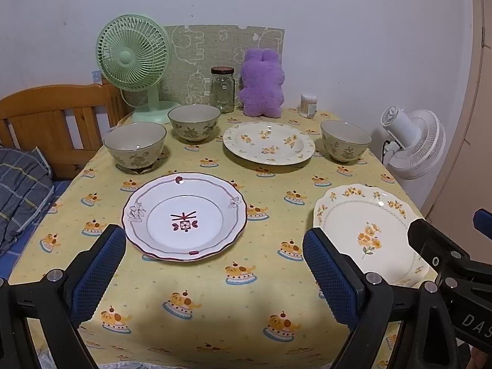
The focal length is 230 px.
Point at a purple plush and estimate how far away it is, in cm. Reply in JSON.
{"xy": [260, 96], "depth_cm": 67.0}
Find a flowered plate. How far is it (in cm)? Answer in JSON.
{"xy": [183, 216], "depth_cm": 34.8}
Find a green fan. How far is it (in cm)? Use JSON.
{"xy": [132, 48], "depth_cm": 50.2}
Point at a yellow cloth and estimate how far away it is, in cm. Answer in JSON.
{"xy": [225, 336], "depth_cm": 19.7}
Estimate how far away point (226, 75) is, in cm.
66.9
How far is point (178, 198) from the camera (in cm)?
38.0
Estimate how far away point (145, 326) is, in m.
0.201
